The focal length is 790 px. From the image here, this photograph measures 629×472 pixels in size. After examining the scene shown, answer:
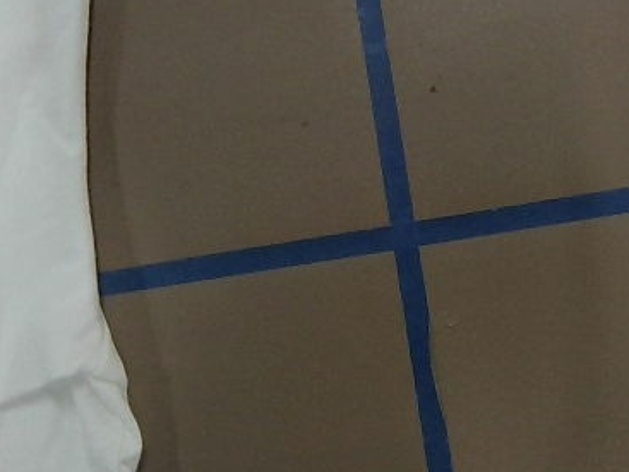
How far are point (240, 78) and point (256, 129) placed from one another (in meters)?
0.023

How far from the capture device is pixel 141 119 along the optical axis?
33.4 centimetres

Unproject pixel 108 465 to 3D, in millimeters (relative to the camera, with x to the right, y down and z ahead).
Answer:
(-80, 89, 324)

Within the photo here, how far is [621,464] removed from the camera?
0.304 m

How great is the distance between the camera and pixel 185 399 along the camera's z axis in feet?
1.075

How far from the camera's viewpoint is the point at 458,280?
12.39 inches

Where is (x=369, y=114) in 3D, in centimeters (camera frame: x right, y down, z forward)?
(2.2, -5.0, 32.1)

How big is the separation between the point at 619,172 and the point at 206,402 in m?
0.189

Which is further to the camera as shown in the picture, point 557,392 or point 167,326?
point 167,326

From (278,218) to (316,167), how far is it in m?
0.026

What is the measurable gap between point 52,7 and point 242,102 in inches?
3.60

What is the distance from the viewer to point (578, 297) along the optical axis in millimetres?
308

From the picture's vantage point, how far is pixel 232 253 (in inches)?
12.89

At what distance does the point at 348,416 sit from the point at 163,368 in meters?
0.077

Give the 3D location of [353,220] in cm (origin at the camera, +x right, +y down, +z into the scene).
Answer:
(1.6, -0.6, 32.1)

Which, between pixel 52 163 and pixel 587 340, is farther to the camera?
pixel 52 163

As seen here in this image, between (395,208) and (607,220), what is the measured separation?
8.4cm

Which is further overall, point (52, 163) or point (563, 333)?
point (52, 163)

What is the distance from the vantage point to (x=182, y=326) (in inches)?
12.94

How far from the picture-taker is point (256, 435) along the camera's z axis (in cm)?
32.3

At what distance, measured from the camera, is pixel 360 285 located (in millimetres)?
320
